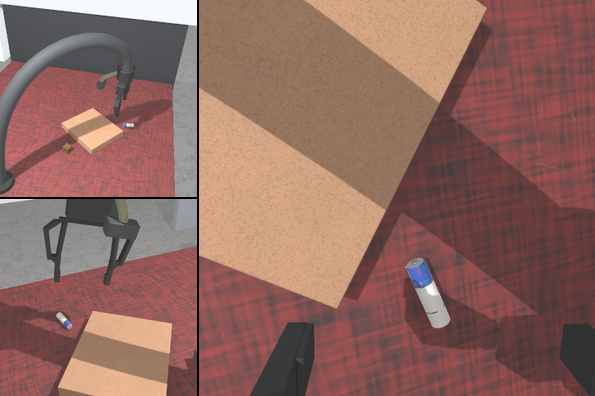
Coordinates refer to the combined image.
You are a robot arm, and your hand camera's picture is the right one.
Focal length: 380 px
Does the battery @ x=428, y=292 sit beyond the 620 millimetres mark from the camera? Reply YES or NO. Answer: NO.
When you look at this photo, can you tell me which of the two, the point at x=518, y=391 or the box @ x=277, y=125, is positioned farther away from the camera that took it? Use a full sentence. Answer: When the point at x=518, y=391 and the box @ x=277, y=125 are compared by camera distance, the farther is the point at x=518, y=391.
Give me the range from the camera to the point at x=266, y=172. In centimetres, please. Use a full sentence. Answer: The camera is separated from the point at x=266, y=172 by 20.6 centimetres.
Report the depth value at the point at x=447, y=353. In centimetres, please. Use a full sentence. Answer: The distance from the camera to the point at x=447, y=353 is 28.7 centimetres.
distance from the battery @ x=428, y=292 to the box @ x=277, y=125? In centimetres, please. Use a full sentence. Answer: The direct distance between the battery @ x=428, y=292 and the box @ x=277, y=125 works out to 14.6 centimetres.
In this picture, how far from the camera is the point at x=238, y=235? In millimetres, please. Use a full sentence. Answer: Seen from the camera, the point at x=238, y=235 lies at a depth of 206 millimetres.
